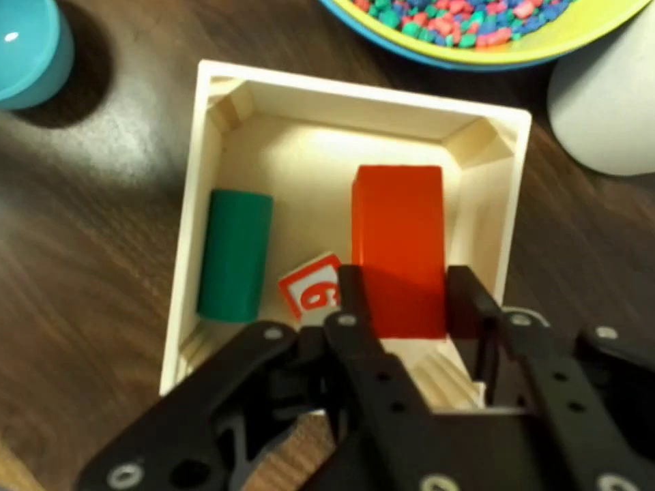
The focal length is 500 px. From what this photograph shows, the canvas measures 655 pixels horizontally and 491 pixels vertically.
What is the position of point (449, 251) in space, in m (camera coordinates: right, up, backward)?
(0.063, -0.003, -0.260)

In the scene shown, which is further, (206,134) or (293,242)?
(293,242)

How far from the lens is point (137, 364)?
0.830ft

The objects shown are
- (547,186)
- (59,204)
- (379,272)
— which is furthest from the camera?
(547,186)

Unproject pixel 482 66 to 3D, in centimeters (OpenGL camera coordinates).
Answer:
(6.0, 7.0, -19.7)

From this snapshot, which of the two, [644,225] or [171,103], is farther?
[644,225]

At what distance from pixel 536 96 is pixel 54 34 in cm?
23.3

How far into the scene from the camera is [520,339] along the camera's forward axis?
11.9 centimetres

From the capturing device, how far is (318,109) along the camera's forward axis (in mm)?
225

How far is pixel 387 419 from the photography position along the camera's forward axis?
0.280 feet

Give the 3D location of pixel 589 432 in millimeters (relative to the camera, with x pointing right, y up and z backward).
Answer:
(42, -30, -82)

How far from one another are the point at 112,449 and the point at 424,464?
0.170ft

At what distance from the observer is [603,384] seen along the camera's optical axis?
0.386ft

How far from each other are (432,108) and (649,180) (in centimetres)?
15.4

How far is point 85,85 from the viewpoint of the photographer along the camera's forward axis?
0.800ft

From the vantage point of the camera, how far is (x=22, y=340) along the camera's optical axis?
247mm

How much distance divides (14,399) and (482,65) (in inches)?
10.55

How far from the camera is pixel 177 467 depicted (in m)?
0.08

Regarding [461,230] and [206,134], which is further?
[461,230]

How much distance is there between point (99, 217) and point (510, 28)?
0.21m

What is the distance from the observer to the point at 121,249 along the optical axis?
24.9 cm

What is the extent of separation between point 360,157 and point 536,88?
3.99 inches

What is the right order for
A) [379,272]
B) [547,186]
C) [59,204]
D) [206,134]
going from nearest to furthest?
[379,272] < [206,134] < [59,204] < [547,186]
